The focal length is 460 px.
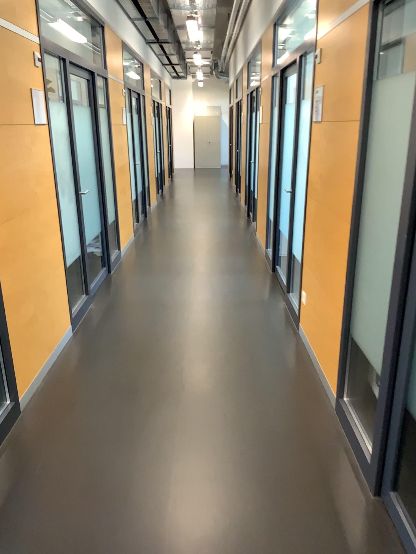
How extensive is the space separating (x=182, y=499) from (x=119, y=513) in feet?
0.89

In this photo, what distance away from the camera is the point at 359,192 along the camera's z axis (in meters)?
2.25

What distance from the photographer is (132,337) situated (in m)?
3.56

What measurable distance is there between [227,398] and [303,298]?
1009 millimetres

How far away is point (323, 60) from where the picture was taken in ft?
9.38

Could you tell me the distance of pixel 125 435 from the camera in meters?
2.44

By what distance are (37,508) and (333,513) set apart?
1258mm

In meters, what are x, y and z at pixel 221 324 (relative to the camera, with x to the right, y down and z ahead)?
(0.11, 0.44, 3.78)

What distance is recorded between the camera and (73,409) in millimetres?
2658

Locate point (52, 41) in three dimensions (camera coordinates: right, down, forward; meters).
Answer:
(-1.04, -1.55, 3.10)

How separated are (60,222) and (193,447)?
1847mm

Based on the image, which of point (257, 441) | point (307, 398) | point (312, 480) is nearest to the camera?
point (312, 480)

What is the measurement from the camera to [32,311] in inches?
109

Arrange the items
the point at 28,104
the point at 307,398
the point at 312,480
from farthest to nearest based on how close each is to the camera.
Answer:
the point at 307,398
the point at 28,104
the point at 312,480

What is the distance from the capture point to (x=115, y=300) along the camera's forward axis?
4301 millimetres

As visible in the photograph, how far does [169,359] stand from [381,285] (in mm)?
1703

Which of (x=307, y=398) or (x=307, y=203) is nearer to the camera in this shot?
(x=307, y=398)

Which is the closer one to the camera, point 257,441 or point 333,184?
point 257,441

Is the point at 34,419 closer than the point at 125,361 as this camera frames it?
Yes

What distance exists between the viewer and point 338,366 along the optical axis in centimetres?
263

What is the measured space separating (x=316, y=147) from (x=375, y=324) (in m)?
1.47

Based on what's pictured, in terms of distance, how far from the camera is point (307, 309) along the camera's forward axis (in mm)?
3303

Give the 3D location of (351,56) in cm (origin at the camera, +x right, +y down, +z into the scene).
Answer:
(73, -109, 234)
